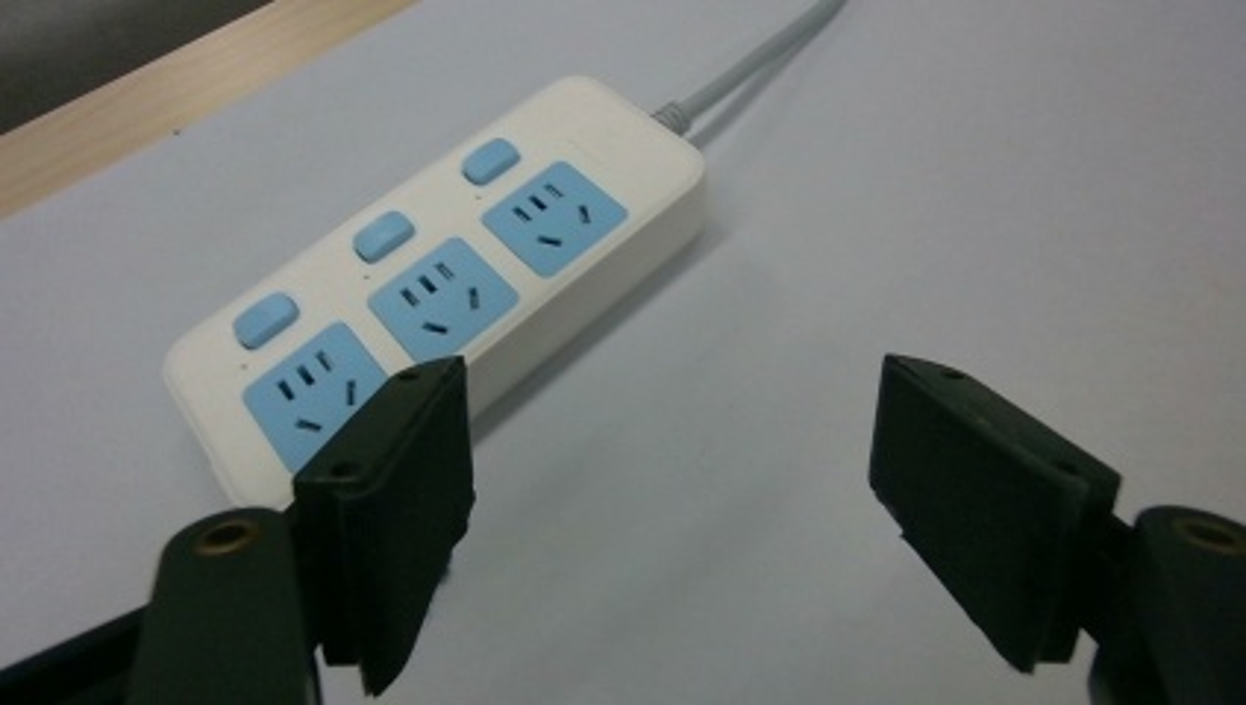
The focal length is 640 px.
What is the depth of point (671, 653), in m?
0.16
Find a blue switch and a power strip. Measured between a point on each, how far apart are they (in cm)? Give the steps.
Blue switch: pixel (271, 315), depth ~ 18.5 cm
Power strip: pixel (477, 265), depth ~ 18.8 cm
Offset across the image ~ 6.1 cm
Depth offset = 18.8 - 18.5 = 0.3 cm
Straight-line distance = sqrt(offset across the image**2 + depth offset**2) = sqrt(6.1**2 + 0.3**2) = 6.1 cm
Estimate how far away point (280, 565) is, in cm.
6.1
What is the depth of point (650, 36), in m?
0.28
